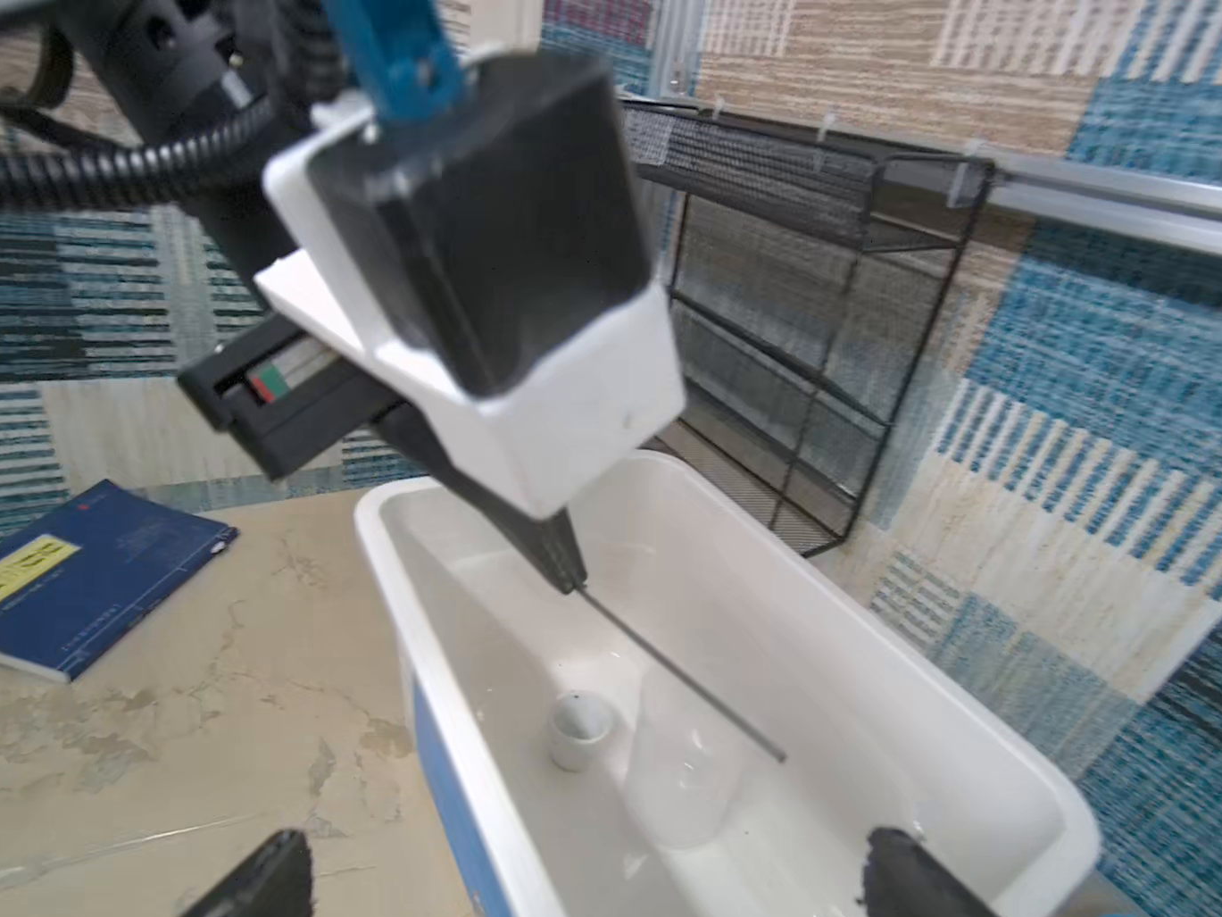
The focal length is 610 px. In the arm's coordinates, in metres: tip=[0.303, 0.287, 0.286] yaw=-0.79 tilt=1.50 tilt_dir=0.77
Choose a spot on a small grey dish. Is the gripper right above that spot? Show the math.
Small grey dish: pixel (582, 729)
Going straight down, the gripper lands: below the picture
Error right in the picture ~ 0.042 m
Error up in the picture ~ 0.253 m
Picture right, in the arm's axes = (cos(yaw), sin(yaw)) = (cos(-0.79), sin(-0.79)) = (0.704, -0.710)
Picture up, in the arm's axes = (-sin(yaw), cos(yaw)) = (0.710, 0.704)
Move = error right * picture right + error up * picture up = 0.042 * (0.704, -0.710) + 0.253 * (0.710, 0.704) = (0.209, 0.148) m
Goal = tip + move = (0.303, 0.287) + (0.209, 0.148) = (0.512, 0.435) m
Length of the move = sqrt(0.209**2 + 0.148**2) = 0.256 m
Lined up (within 0.02 m)? 0.256 >= 0.02, so no
